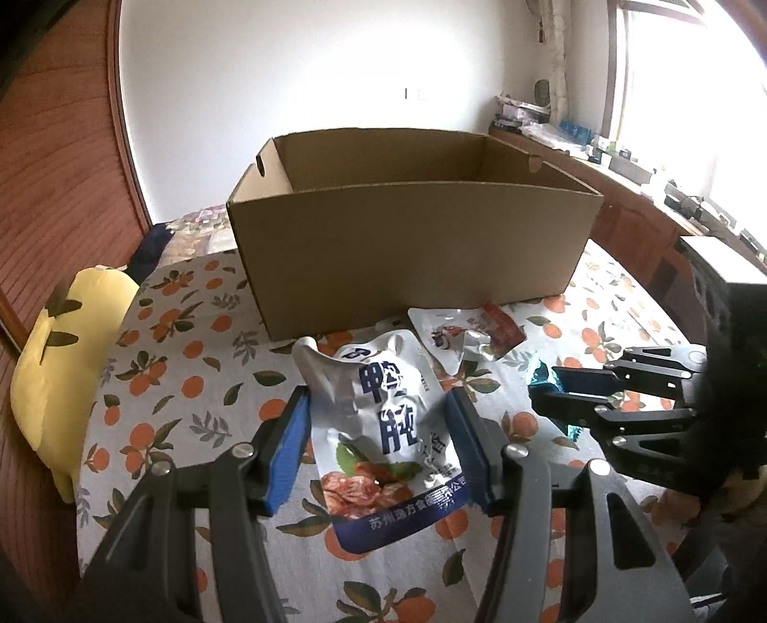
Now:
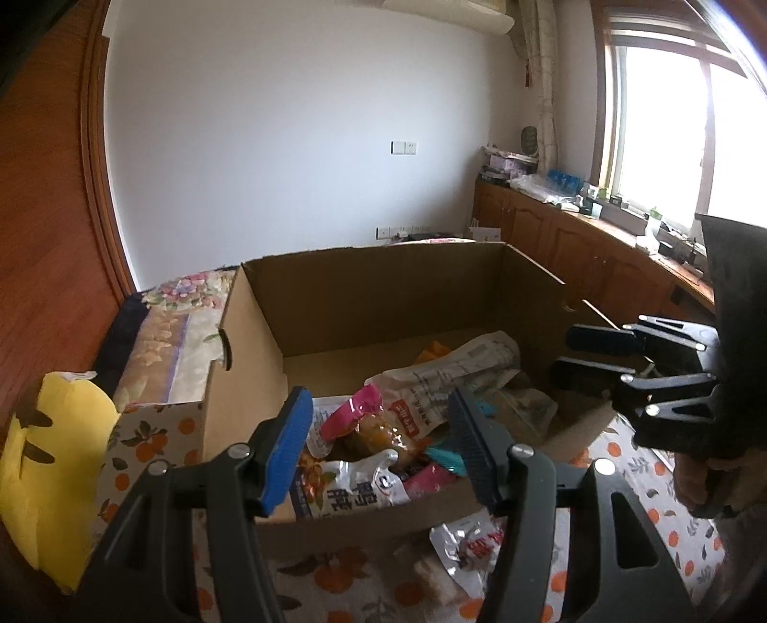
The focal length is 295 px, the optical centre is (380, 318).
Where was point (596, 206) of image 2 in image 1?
[605, 156]
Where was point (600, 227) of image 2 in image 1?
[607, 174]
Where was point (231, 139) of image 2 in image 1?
[249, 87]
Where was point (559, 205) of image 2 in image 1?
[568, 151]
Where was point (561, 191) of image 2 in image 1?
[571, 140]
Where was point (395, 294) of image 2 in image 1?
[392, 166]
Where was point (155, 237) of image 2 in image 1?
[174, 183]
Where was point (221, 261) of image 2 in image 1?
hidden
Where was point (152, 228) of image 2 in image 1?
[171, 174]
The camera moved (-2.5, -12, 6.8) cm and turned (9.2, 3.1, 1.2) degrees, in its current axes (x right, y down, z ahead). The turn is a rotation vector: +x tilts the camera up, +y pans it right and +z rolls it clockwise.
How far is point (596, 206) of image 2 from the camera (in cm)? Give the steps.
Match in image 1: (605, 156)
Lens distortion: too large to triangulate
Estimated depth ~ 127.5 cm
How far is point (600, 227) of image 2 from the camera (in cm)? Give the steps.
Match in image 1: (607, 174)
Lens distortion: too large to triangulate
Estimated depth ~ 111.7 cm
